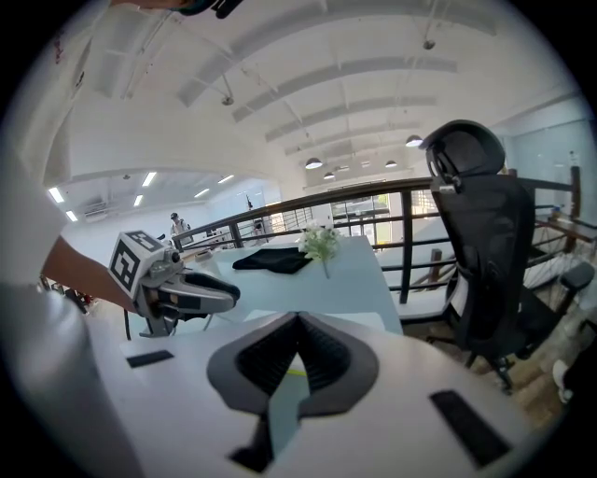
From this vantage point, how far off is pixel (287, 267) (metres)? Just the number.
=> 0.46
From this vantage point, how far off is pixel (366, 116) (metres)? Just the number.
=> 3.29
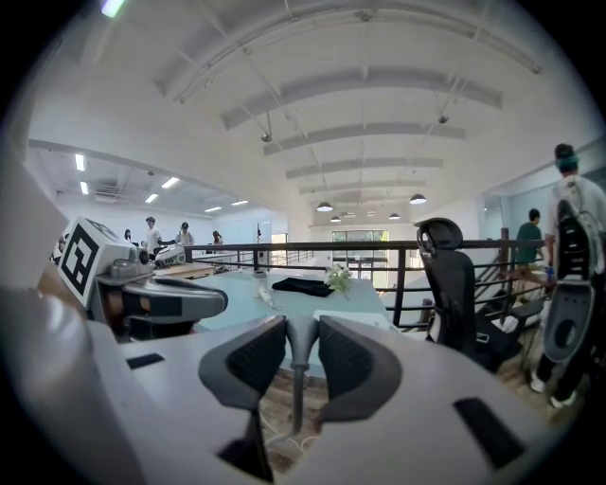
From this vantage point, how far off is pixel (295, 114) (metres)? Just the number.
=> 2.41
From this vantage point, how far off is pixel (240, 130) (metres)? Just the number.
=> 2.60
